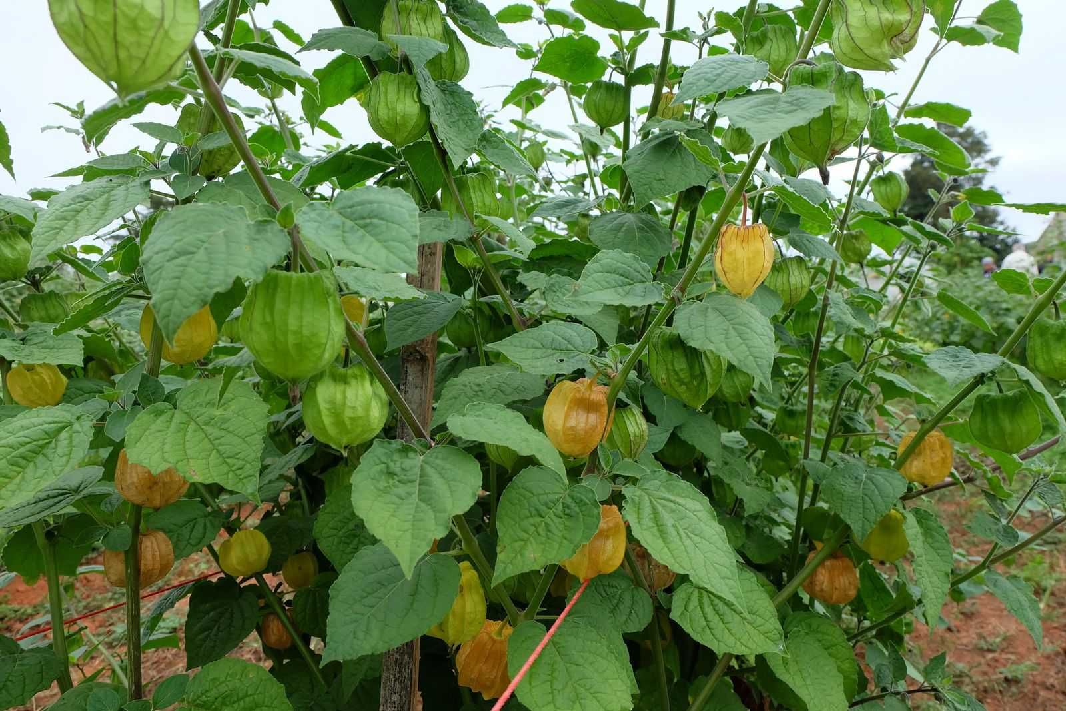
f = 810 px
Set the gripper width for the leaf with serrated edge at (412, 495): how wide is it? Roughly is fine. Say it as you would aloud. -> sixty-two millimetres
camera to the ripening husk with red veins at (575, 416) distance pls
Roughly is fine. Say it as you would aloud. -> four hundred sixty-eight millimetres
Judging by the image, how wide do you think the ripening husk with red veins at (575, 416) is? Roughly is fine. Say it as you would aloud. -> thirty-nine millimetres
